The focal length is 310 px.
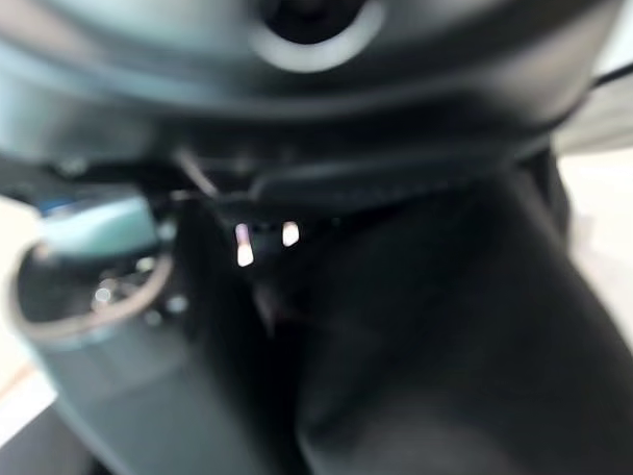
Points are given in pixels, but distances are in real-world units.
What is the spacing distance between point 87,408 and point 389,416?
63 mm

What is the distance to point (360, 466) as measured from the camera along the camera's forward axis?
0.073m

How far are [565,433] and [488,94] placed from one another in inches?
2.64

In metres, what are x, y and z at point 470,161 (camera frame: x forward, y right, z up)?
(0.063, 0.030, 0.015)

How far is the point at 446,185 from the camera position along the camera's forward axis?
69 mm

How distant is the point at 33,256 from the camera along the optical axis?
2.36 inches

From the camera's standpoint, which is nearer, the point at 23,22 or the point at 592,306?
the point at 23,22

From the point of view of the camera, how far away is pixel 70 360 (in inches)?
2.02

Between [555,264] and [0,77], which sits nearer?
[0,77]

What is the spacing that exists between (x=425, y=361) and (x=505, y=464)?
2.4 cm

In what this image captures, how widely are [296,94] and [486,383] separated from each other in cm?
7.3

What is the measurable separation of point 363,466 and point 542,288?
0.201ft

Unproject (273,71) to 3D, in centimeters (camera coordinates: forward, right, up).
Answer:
(4.9, -0.7, 2.6)

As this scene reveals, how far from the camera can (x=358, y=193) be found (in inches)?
2.65

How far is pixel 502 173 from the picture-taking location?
87 mm

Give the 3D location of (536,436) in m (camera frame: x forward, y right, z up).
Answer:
(0.063, 0.045, -0.040)

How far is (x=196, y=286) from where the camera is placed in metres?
0.061

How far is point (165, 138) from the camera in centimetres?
5.4

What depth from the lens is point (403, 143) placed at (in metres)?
0.057

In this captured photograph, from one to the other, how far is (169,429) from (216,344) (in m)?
0.020
